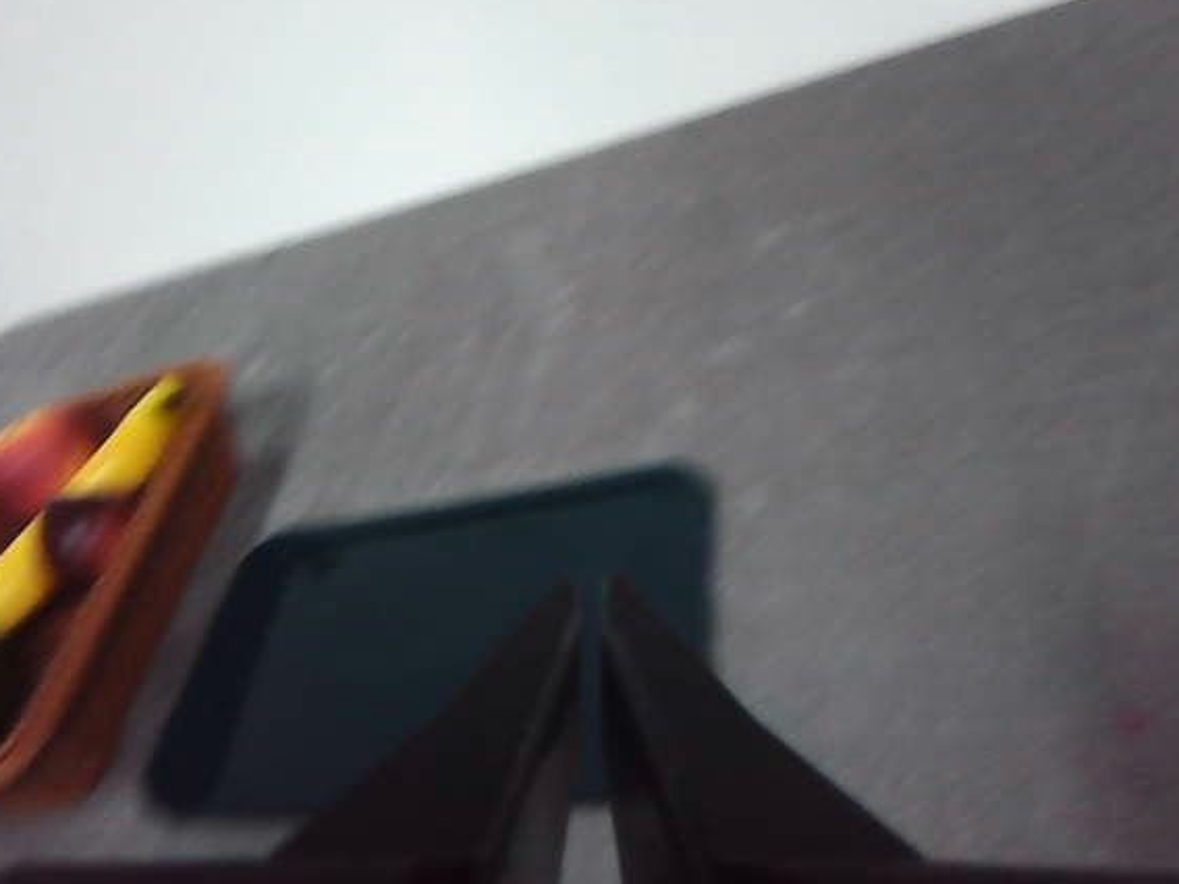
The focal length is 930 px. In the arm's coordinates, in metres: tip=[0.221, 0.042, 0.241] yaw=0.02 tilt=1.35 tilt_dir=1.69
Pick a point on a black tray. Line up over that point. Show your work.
Black tray: pixel (447, 638)
Spot straight below the gripper: below the picture
Gap right in the picture: about -0.163 m
Gap up in the picture: about 0.203 m
Picture right, in the arm's axes = (cos(yaw), sin(yaw)) = (cos(0.02), sin(0.02)) = (1.000, 0.020)
Picture up, in the arm's axes = (-sin(yaw), cos(yaw)) = (-0.020, 1.000)
Move = gap right * picture right + gap up * picture up = -0.163 * (1.000, 0.020) + 0.203 * (-0.020, 1.000) = (-0.167, 0.200) m
Goal = tip + move = (0.221, 0.042) + (-0.167, 0.200) = (0.054, 0.242) m
Distance to move = sqrt((-0.167)^2 + 0.200^2) = 0.261 m
Already lined up (within 0.02 m)? 0.261 >= 0.02, so no
